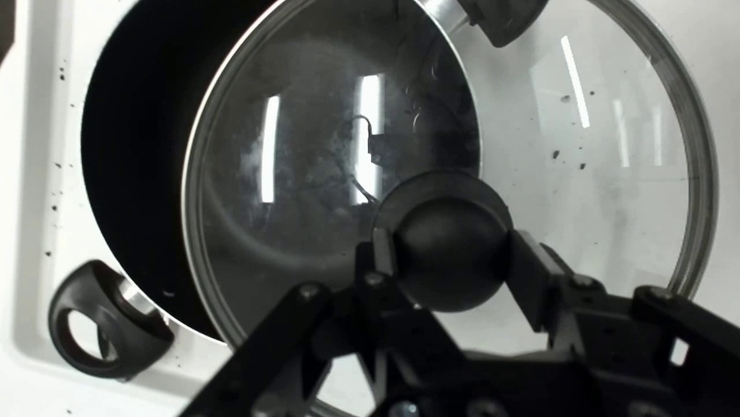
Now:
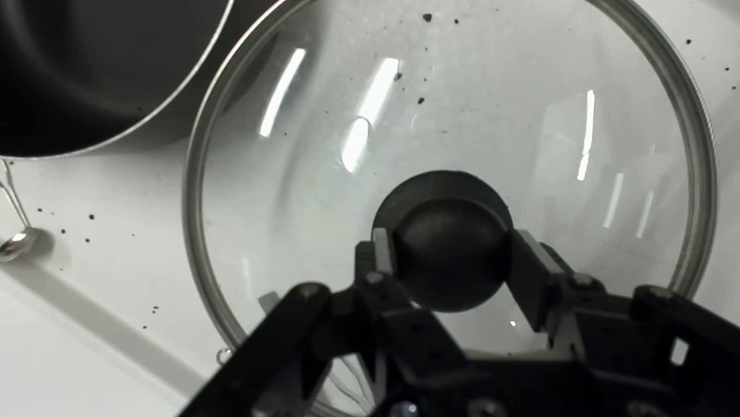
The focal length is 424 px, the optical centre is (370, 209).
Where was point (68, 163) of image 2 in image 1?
hidden
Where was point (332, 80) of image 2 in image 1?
[498, 176]
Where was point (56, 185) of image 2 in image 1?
hidden
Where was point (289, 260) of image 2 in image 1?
[505, 331]
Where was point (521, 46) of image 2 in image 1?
[654, 93]
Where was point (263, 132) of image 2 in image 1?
hidden
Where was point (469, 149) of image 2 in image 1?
[635, 189]
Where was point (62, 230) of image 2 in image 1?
hidden
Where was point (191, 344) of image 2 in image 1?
out of view
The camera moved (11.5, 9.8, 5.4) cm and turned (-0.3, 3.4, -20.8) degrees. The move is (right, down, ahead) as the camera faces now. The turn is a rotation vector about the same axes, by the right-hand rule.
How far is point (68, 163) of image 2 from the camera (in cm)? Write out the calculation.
Match in image 1: hidden, so can't triangulate
Depth ≈ 33.7 cm
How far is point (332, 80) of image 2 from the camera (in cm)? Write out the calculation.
Match in image 1: (498, 176)
Lens distortion: small
With the camera's turn undone = (498, 176) rotated by (0.3, -3.4, 20.8) degrees = (475, 217)
Shift in x = 475 − 332 = 143 px
Pixels from centre = 475 − 370 = 105 px
Depth = (focal length × move right − pixels from centre × move ahead) / shift = (424 × 11.5 − 105 × 5.4) / 143 = (4876 − 567) / 143 = 4309 / 143 = 30.1 cm
